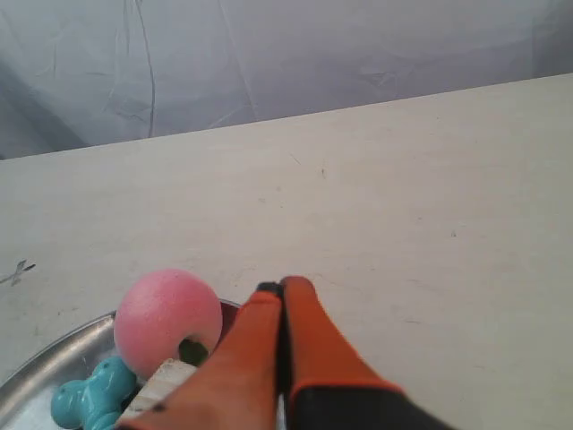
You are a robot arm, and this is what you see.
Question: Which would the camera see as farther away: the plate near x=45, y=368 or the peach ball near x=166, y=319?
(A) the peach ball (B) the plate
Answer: B

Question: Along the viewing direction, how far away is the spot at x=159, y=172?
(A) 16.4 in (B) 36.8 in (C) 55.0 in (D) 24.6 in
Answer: D

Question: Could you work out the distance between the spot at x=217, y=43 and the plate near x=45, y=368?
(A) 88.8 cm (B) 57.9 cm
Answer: B

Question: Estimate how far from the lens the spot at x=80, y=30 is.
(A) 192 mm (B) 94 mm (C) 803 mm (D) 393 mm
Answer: C

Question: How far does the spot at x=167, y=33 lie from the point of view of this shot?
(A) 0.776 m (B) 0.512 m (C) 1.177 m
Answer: A

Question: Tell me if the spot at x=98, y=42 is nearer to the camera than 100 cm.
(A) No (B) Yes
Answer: B

